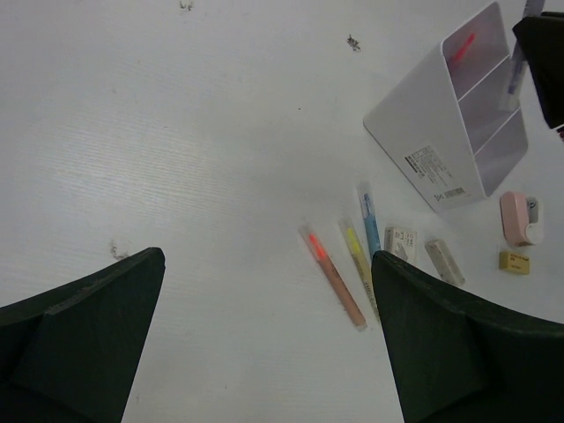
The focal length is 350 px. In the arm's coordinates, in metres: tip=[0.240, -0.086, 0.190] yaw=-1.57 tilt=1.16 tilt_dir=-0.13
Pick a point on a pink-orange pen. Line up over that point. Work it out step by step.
Pink-orange pen: at (333, 276)
Where the gripper would land: (213, 282)
Error right in the image ≈ 0.115 m
Error up in the image ≈ 0.009 m
Image right, in the arm's axes = (cos(yaw), sin(yaw)) = (cos(-1.57), sin(-1.57)) = (0.001, -1.000)
Image up, in the arm's axes = (-sin(yaw), cos(yaw)) = (1.000, 0.001)
Move = error right * image right + error up * image up = 0.115 * (0.001, -1.000) + 0.009 * (1.000, 0.001) = (0.009, -0.115) m
Target = tip + move = (0.240, -0.086) + (0.009, -0.115) = (0.249, -0.201) m
Distance to move = sqrt(0.009^2 + (-0.115)^2) = 0.115 m
Already lined up (within 0.02 m)? 0.115 >= 0.02, so no
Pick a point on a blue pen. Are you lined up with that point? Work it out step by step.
Blue pen: at (369, 219)
Where the gripper would land: (213, 282)
Error right in the image ≈ 0.157 m
Error up in the image ≈ 0.069 m
Image right, in the arm's axes = (cos(yaw), sin(yaw)) = (cos(-1.57), sin(-1.57)) = (0.001, -1.000)
Image up, in the arm's axes = (-sin(yaw), cos(yaw)) = (1.000, 0.001)
Move = error right * image right + error up * image up = 0.157 * (0.001, -1.000) + 0.069 * (1.000, 0.001) = (0.069, -0.157) m
Target = tip + move = (0.240, -0.086) + (0.069, -0.157) = (0.309, -0.243) m
Distance to move = sqrt(0.069^2 + (-0.157)^2) = 0.171 m
Lined up (within 0.02 m)? 0.171 >= 0.02, so no
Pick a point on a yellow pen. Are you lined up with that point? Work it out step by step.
Yellow pen: at (359, 269)
Where the gripper would land: (213, 282)
Error right in the image ≈ 0.145 m
Error up in the image ≈ 0.017 m
Image right, in the arm's axes = (cos(yaw), sin(yaw)) = (cos(-1.57), sin(-1.57)) = (0.001, -1.000)
Image up, in the arm's axes = (-sin(yaw), cos(yaw)) = (1.000, 0.001)
Move = error right * image right + error up * image up = 0.145 * (0.001, -1.000) + 0.017 * (1.000, 0.001) = (0.017, -0.145) m
Target = tip + move = (0.240, -0.086) + (0.017, -0.145) = (0.257, -0.231) m
Distance to move = sqrt(0.017^2 + (-0.145)^2) = 0.146 m
Lined up (within 0.02 m)? 0.146 >= 0.02, so no
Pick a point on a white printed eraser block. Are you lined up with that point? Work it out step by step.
White printed eraser block: at (399, 240)
Where the gripper would land: (213, 282)
Error right in the image ≈ 0.186 m
Error up in the image ≈ 0.047 m
Image right, in the arm's axes = (cos(yaw), sin(yaw)) = (cos(-1.57), sin(-1.57)) = (0.001, -1.000)
Image up, in the arm's axes = (-sin(yaw), cos(yaw)) = (1.000, 0.001)
Move = error right * image right + error up * image up = 0.186 * (0.001, -1.000) + 0.047 * (1.000, 0.001) = (0.047, -0.186) m
Target = tip + move = (0.240, -0.086) + (0.047, -0.186) = (0.287, -0.272) m
Distance to move = sqrt(0.047^2 + (-0.186)^2) = 0.192 m
Lined up (within 0.02 m)? 0.192 >= 0.02, so no
